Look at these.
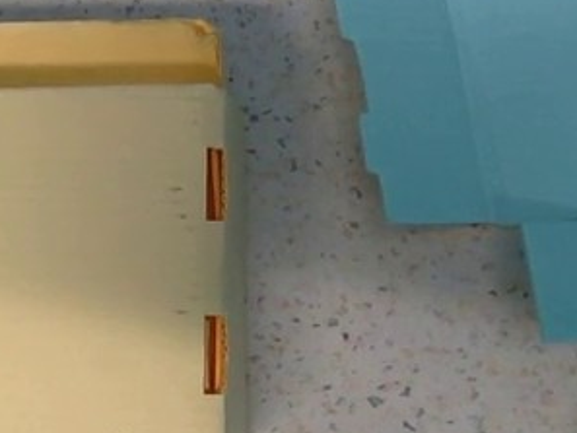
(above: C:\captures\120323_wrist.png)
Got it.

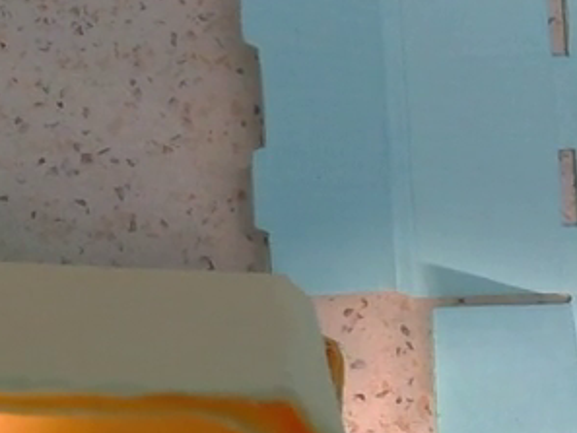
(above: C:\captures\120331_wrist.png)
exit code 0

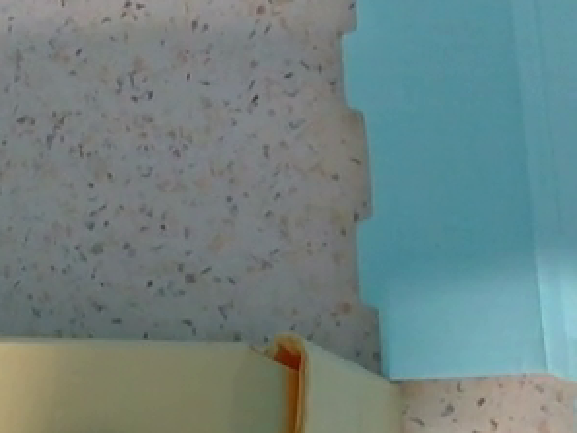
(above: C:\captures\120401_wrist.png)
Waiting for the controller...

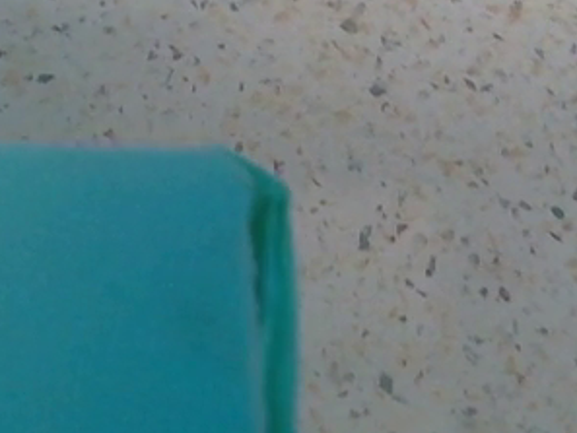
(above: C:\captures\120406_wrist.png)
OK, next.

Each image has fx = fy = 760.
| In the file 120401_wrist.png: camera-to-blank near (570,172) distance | 18.2 cm |
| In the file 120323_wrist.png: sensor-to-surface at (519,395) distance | 23.9 cm |
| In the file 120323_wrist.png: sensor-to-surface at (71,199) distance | 20.6 cm |
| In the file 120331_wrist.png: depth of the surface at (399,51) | 20.5 cm |
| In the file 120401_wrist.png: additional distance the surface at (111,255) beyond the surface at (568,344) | 3.0 cm |
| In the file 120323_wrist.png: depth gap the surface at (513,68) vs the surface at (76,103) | 4.8 cm |
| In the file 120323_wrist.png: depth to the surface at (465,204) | 24.4 cm |
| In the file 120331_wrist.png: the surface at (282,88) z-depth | 18.5 cm |
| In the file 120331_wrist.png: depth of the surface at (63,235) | 19.2 cm |
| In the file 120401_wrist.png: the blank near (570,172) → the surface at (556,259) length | 2.0 cm |
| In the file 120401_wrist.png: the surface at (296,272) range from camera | 19.6 cm |
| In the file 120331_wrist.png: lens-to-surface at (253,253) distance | 19.8 cm |
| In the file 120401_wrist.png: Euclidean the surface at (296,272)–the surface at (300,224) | 1.2 cm |
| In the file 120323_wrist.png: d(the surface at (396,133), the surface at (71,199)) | 10.1 cm |
